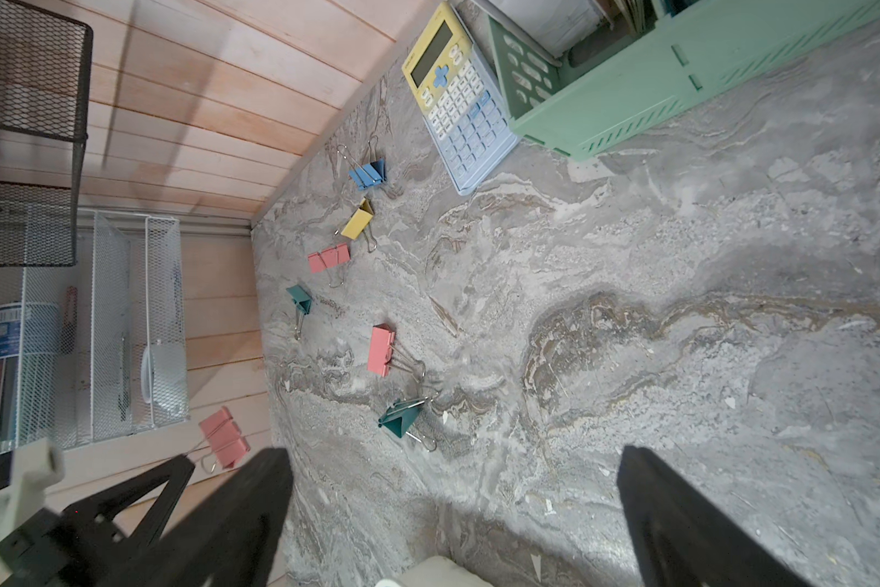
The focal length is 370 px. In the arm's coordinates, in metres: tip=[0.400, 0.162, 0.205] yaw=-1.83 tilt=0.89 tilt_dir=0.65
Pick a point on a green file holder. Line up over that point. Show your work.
Green file holder: at (635, 98)
Spot straight below the gripper: (672, 353)
Gap right in the picture: about -0.002 m
Gap up in the picture: about 0.137 m
Picture right, in the arm's axes = (cos(yaw), sin(yaw)) = (cos(-1.83), sin(-1.83)) = (-0.256, -0.967)
Picture up, in the arm's axes = (-sin(yaw), cos(yaw)) = (0.967, -0.256)
Move = gap right * picture right + gap up * picture up = -0.002 * (-0.256, -0.967) + 0.137 * (0.967, -0.256) = (0.133, -0.033) m
Goal = tip + move = (0.400, 0.162) + (0.133, -0.033) = (0.533, 0.129) m
Distance to move = sqrt(0.133^2 + (-0.033)^2) = 0.137 m
Lined up before the move (within 0.02 m)? 0.137 >= 0.02, so no
